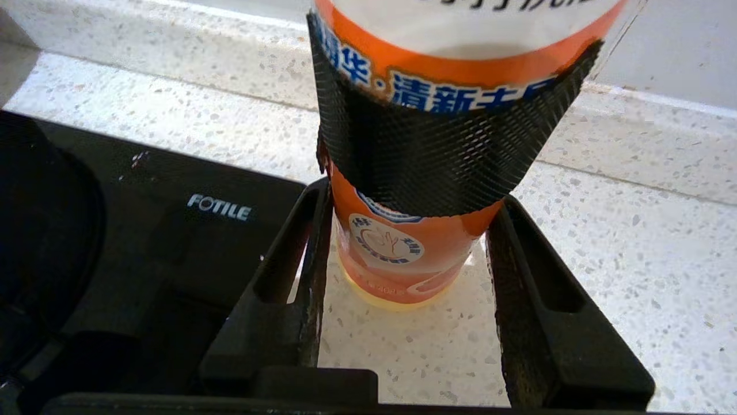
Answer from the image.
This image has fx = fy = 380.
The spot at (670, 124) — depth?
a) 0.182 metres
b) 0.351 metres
a) 0.182 metres
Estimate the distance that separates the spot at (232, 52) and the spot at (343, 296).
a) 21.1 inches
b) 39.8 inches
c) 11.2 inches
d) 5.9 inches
d) 5.9 inches
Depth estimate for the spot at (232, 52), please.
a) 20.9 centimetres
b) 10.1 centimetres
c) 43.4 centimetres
a) 20.9 centimetres
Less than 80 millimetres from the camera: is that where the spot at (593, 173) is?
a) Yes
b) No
b) No
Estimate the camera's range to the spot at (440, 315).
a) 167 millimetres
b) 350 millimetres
a) 167 millimetres
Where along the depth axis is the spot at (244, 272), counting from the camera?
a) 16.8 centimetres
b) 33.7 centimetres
a) 16.8 centimetres
